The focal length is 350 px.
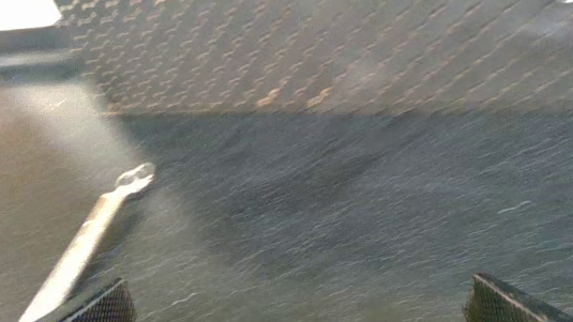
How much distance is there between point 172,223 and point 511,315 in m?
0.243

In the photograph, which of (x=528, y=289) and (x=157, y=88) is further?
(x=157, y=88)

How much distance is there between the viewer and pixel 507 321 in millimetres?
78

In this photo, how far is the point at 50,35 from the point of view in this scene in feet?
1.903

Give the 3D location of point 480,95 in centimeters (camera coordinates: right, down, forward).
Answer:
(16.9, -5.7, 30.0)

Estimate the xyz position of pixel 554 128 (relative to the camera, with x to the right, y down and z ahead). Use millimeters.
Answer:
(214, -26, 273)

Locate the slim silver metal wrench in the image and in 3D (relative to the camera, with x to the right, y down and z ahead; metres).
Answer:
(90, 240), at (-0.151, 0.061, 0.266)

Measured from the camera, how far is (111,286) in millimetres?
89

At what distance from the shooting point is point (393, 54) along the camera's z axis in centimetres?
29.6

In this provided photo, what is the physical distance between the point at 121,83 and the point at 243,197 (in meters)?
0.215

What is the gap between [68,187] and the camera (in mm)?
330

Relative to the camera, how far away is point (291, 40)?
30.9cm

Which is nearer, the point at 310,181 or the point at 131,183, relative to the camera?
the point at 310,181

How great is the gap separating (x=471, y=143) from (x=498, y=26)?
0.091 metres

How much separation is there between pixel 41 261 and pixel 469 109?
378 millimetres

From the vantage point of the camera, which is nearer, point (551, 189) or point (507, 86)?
point (551, 189)

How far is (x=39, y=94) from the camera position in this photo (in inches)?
19.56

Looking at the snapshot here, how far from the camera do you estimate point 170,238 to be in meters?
0.263
